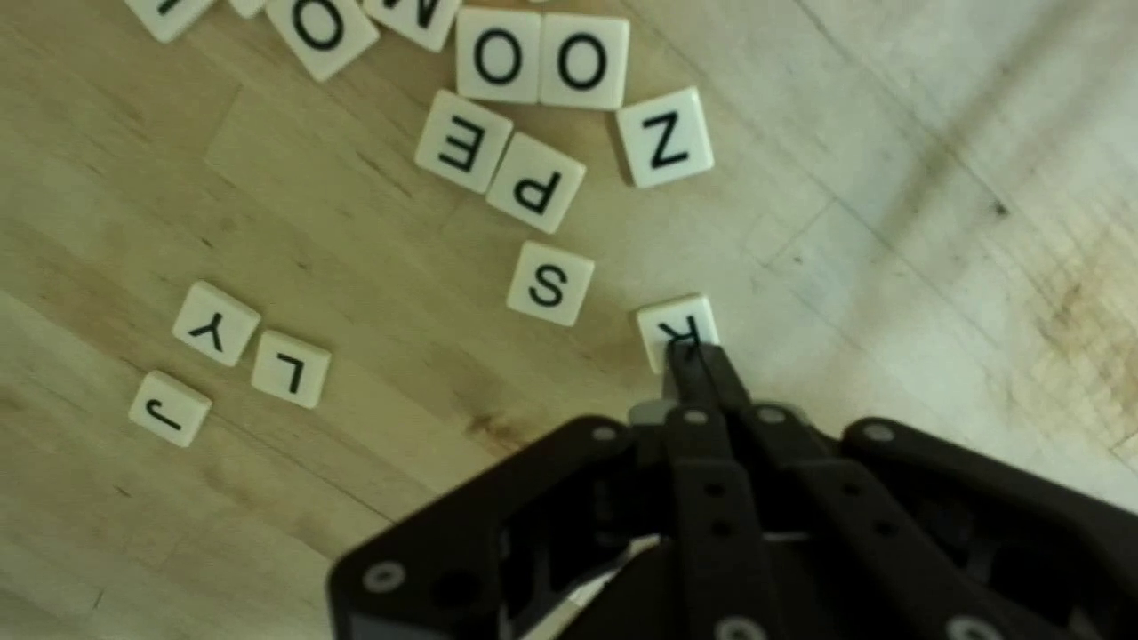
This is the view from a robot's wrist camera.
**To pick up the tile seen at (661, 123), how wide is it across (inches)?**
0.7 in.

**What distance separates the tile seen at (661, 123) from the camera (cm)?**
14.8 cm.

